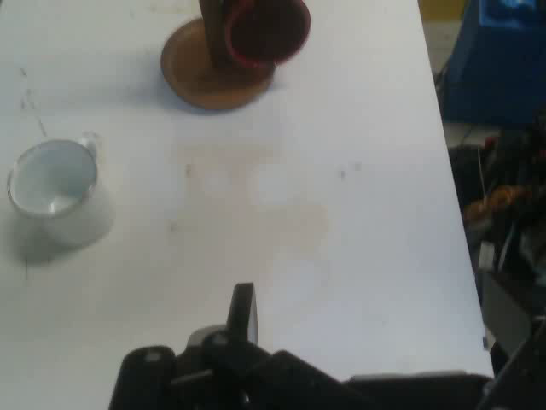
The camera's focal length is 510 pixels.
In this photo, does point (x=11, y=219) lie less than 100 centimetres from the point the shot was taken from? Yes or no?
yes
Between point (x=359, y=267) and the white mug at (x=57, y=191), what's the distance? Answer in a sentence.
The straight-line distance between point (x=359, y=267) and the white mug at (x=57, y=191) is 34.5 centimetres.
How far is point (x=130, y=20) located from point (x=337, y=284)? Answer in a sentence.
distance from point (x=130, y=20) to point (x=337, y=284) is roughly 46.4 centimetres
